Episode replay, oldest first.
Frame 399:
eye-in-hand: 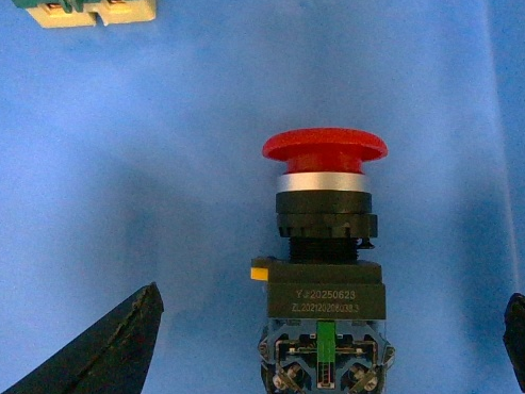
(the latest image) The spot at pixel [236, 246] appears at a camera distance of 148 millimetres.
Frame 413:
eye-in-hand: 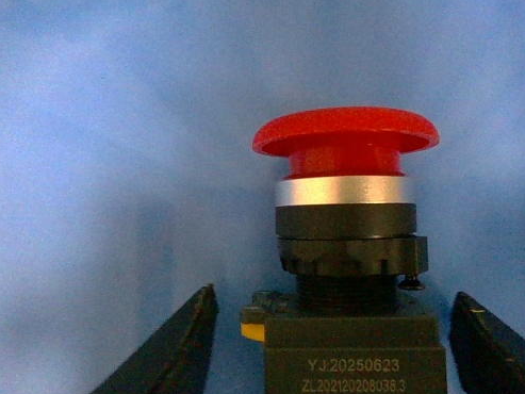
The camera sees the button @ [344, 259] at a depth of 74 millimetres.
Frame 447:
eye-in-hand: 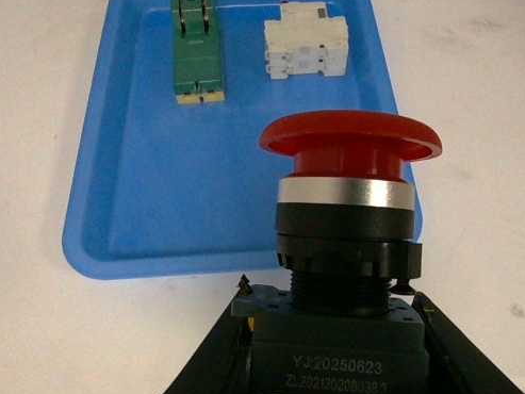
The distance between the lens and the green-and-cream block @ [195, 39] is 395 millimetres.
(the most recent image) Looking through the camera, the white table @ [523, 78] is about 404 millimetres away.
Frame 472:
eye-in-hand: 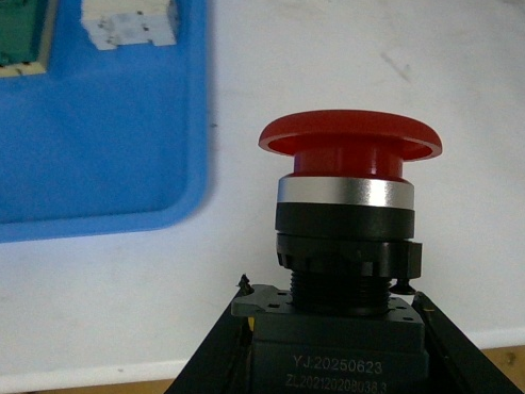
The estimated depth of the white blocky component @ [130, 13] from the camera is 378 millimetres.
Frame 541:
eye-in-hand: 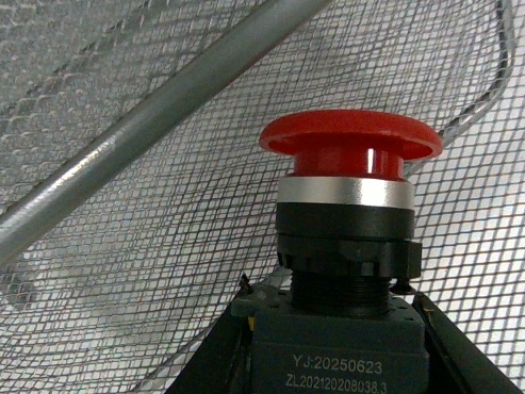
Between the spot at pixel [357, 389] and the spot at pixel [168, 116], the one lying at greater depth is the spot at pixel [168, 116].
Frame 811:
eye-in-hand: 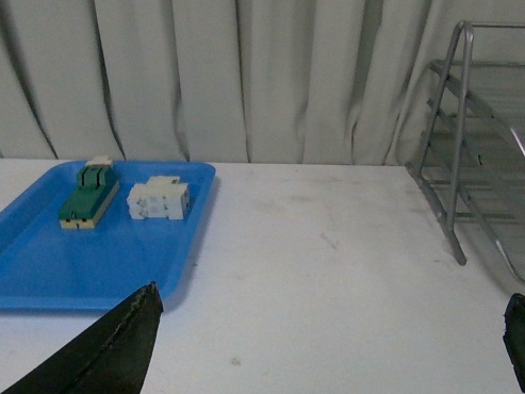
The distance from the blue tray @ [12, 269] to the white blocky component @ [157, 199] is 190 millimetres.
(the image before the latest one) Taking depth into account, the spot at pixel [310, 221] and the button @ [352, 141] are 16 millimetres apart.
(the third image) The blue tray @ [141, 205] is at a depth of 352 millimetres.
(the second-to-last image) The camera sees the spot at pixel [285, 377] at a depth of 75 millimetres.
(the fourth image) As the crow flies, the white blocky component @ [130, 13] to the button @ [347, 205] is 366 millimetres.
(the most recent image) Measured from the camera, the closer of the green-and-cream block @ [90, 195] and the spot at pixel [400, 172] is the green-and-cream block @ [90, 195].
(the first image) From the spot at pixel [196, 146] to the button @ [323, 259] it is 66 millimetres.
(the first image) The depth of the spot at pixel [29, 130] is 161 millimetres.
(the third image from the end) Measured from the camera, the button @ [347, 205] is 76 millimetres away.
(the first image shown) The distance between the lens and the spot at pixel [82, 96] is 162 millimetres.
